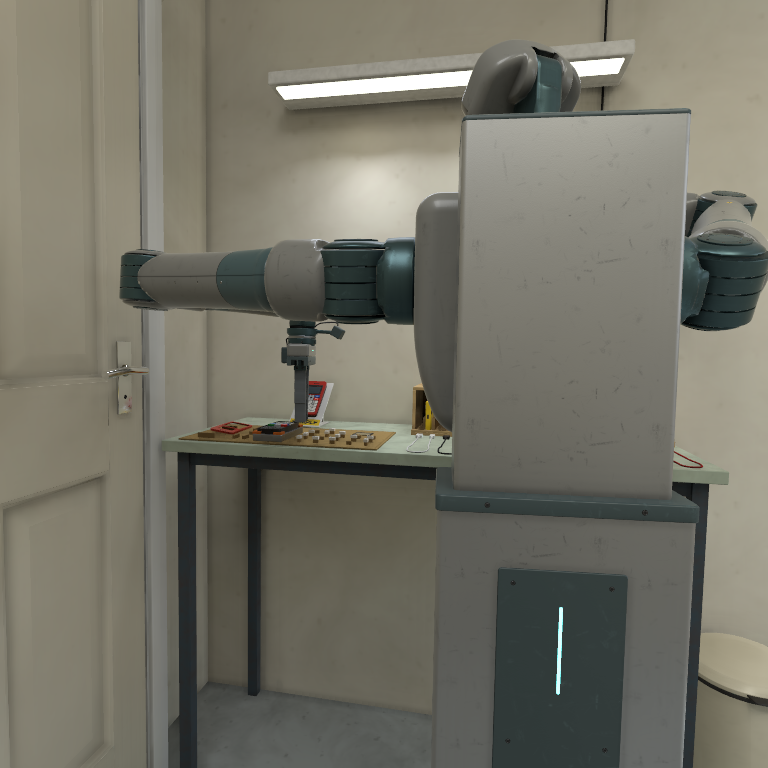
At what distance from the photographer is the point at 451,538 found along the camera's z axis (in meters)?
0.50

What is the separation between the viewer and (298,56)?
1498mm

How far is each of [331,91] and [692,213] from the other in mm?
935

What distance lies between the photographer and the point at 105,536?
104.9 centimetres

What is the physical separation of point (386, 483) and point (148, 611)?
678 millimetres

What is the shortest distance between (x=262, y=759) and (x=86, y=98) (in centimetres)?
157.9

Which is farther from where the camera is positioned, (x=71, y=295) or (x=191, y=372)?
(x=191, y=372)

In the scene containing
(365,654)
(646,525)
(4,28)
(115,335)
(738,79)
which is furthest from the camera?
(365,654)

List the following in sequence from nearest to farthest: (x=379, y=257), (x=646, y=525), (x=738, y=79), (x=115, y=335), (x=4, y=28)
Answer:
(x=646, y=525)
(x=379, y=257)
(x=4, y=28)
(x=115, y=335)
(x=738, y=79)

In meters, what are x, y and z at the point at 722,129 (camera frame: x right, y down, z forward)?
(0.846, -0.636, 1.302)

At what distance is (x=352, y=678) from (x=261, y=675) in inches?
11.66

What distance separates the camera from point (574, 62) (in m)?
1.23

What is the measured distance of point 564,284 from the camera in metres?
0.49

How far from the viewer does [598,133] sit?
476 mm

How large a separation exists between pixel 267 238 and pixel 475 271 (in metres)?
1.18

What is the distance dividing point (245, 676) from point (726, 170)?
1.98m

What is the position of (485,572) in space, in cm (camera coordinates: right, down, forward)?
(9.6, 17.9, 49.4)

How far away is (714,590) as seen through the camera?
1.37 meters

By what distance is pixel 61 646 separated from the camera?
945 mm

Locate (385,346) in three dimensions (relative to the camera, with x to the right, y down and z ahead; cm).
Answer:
(0.4, -10.8, 149.9)

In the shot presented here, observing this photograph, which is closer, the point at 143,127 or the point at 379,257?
the point at 379,257

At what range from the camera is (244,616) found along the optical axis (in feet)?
5.37

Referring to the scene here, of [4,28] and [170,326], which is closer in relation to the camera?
[4,28]
